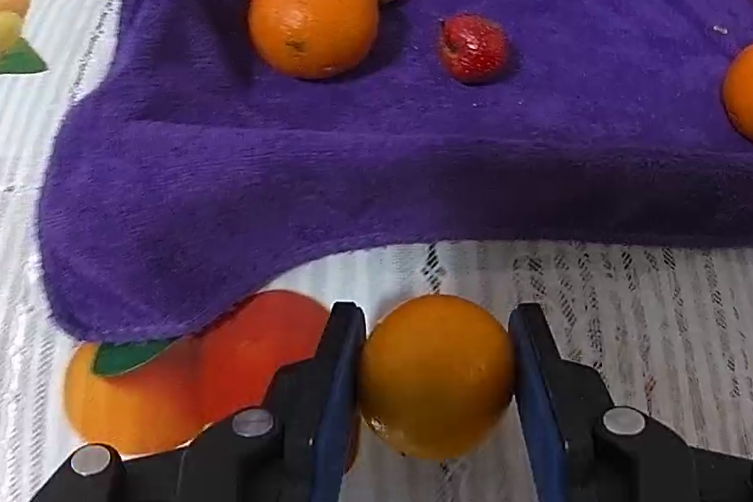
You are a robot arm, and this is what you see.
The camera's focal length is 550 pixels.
Query: Look at the red berry located at <473, 49>. Is the orange located at <436, 386> closer to the camera than that, or farther?
Result: closer
Query: Estimate the width of the red berry located at <473, 49>: is it below 1.2cm? Yes or no?
Result: no
Query: Looking from the red berry located at <473, 49> in the image, is the orange located at <436, 386> up or down?
Result: down
